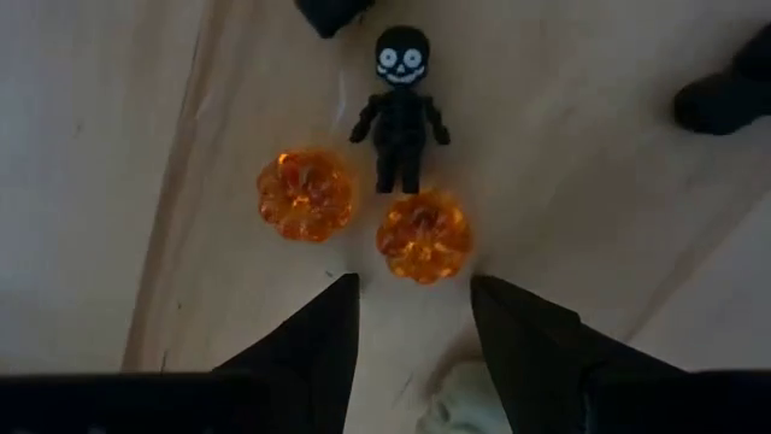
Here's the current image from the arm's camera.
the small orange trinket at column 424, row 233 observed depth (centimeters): 10
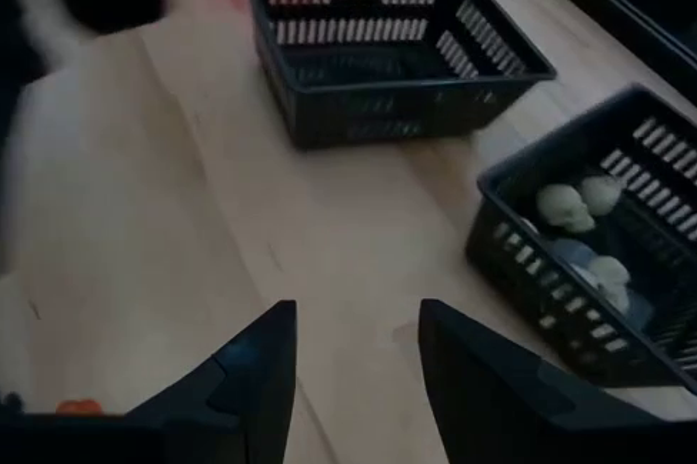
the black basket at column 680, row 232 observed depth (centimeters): 27
